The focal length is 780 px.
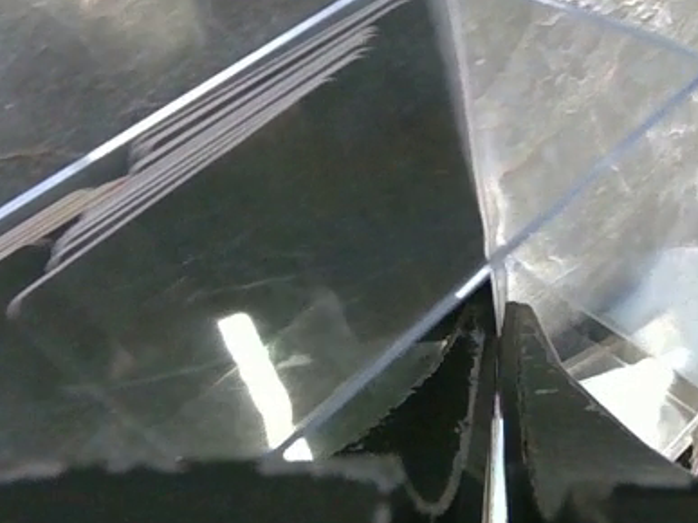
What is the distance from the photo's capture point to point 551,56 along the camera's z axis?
0.555ft

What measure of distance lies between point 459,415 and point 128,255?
0.07 metres

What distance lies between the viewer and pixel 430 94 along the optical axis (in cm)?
15.4

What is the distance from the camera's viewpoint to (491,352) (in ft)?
0.38

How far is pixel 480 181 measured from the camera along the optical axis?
17.7cm

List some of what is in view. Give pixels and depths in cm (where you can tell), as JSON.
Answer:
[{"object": "clear tray", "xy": [612, 174]}, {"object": "black credit cards", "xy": [238, 237], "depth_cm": 14.4}]

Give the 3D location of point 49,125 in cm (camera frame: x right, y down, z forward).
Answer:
(-4.0, -1.9, 11.7)

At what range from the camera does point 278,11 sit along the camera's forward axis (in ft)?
0.42

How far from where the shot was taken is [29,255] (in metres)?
0.12

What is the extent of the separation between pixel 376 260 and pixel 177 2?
7.0 centimetres

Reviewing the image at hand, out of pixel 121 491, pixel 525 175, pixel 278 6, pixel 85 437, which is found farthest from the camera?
pixel 525 175

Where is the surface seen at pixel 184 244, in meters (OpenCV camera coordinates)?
(-0.026, -0.003, 0.139)

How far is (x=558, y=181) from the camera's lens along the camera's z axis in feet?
0.64

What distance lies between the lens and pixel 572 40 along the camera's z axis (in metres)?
0.17

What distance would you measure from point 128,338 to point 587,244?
0.13m

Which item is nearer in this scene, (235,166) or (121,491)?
(121,491)

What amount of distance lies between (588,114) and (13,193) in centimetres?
12.9

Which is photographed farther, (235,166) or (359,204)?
(359,204)
